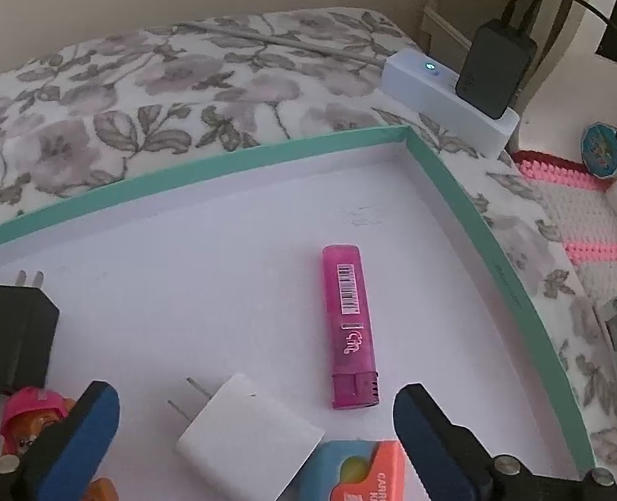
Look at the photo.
How far would I have to move to get from the black adapter at pixel column 493, row 73 to the black charger at pixel column 9, row 345 in a straight line?
Answer:
32.7 centimeters.
How far is the pink lighter at pixel column 348, row 326 from me, looking through this camera?
Answer:
16.7 centimeters.
How long would a straight line from the pink lighter at pixel column 348, row 326 to the white power strip at pixel column 450, row 98 be?
Answer:
20.0 centimeters.
